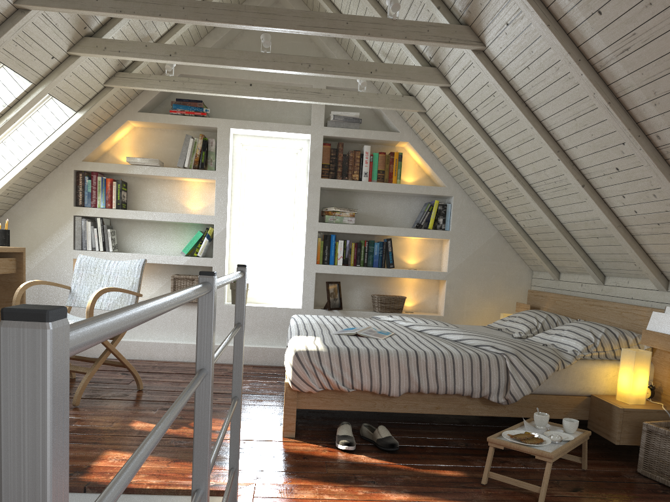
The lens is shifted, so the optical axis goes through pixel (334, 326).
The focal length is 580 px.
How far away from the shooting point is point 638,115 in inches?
85.4

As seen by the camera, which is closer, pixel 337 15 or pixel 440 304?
pixel 337 15

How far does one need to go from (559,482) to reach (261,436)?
1331 millimetres

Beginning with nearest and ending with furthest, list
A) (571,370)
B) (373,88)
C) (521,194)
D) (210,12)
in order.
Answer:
(210,12), (571,370), (521,194), (373,88)

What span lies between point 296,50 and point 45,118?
1901mm

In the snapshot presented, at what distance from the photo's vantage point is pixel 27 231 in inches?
169

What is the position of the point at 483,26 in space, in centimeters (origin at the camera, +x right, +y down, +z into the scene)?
(66, -133, 256)

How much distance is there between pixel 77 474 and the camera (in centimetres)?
215

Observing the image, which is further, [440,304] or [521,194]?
[440,304]

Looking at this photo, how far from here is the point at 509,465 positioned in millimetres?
2530

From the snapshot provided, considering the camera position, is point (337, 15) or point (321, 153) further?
point (321, 153)

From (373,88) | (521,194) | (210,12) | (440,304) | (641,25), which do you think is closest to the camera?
(641,25)

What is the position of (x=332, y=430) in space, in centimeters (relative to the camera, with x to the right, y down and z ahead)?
(-1, 53, 289)

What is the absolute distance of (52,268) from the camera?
170 inches

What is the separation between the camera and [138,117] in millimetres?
4237

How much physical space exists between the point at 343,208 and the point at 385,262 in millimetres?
594

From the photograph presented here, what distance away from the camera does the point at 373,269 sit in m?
4.50

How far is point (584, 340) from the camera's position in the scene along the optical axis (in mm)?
2930

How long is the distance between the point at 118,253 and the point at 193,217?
24.6 inches

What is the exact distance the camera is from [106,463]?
228 centimetres

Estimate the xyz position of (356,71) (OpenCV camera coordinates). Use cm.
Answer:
(12, -142, 322)

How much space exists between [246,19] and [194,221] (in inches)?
78.2

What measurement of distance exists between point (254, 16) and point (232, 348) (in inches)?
96.6
